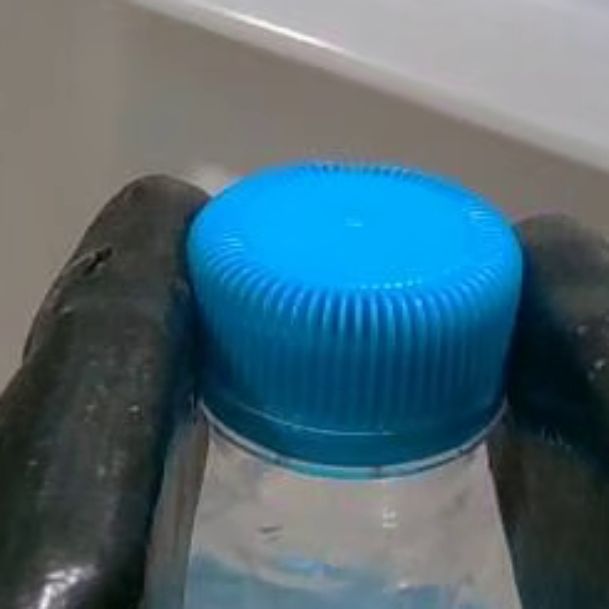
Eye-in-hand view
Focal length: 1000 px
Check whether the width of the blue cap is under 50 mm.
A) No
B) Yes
B
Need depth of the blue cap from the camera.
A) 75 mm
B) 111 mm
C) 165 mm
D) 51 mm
A
